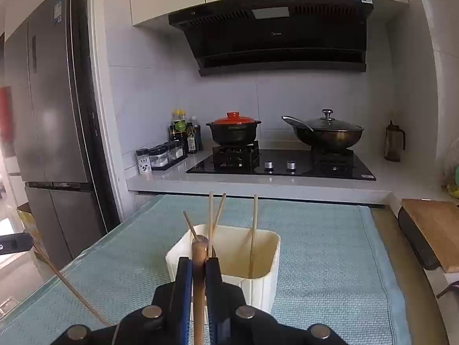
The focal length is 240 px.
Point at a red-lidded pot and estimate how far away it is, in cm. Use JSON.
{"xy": [232, 129], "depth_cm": 99.8}
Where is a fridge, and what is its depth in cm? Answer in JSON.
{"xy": [59, 151], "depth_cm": 107.9}
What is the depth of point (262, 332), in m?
0.068
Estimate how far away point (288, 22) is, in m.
0.816
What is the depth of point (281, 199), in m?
0.775
